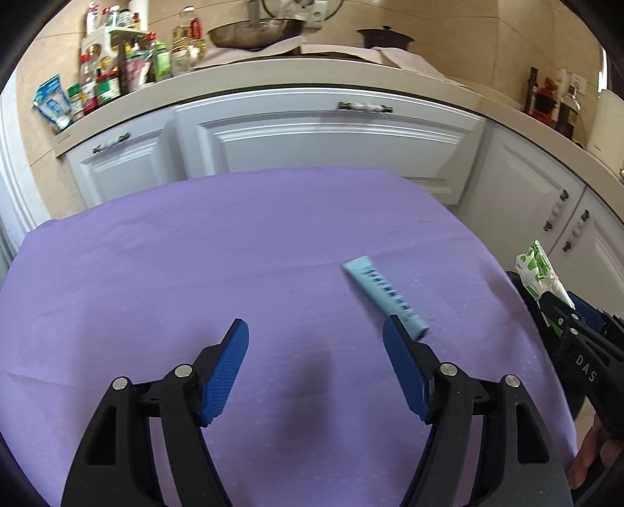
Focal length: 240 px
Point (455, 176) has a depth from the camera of 23.3 inches.
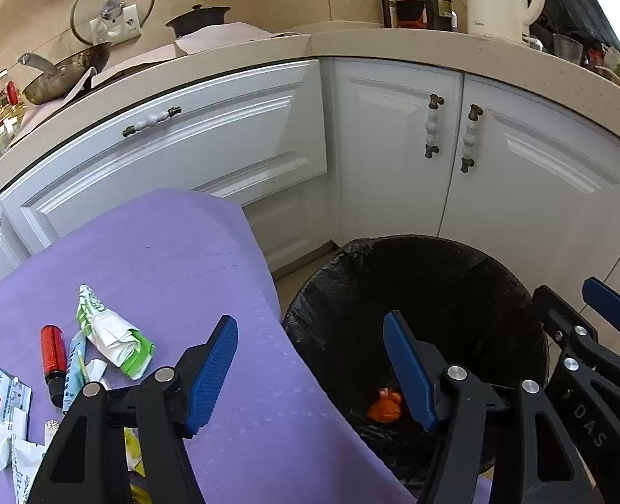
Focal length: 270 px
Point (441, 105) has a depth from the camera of 14.7 inches.
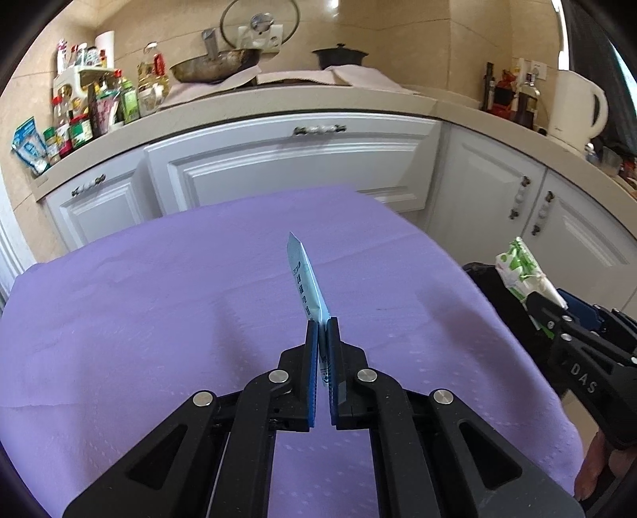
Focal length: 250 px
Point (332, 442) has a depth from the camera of 4.9 inches.
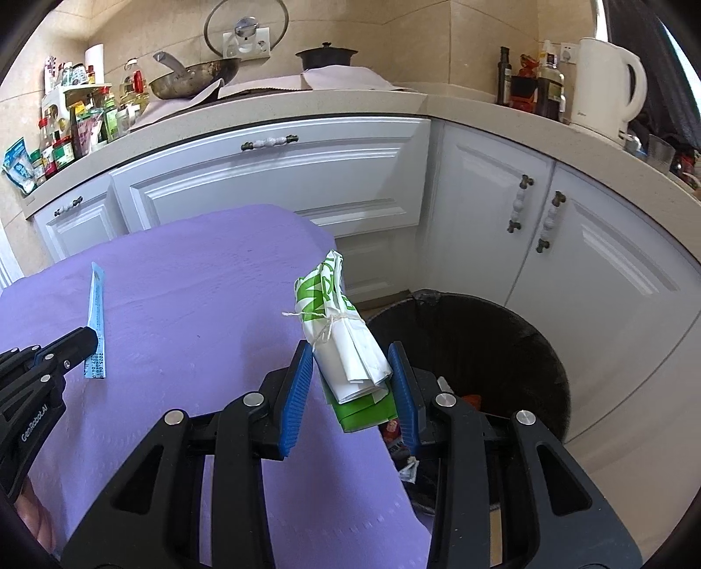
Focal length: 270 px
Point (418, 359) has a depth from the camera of 14.7 inches.
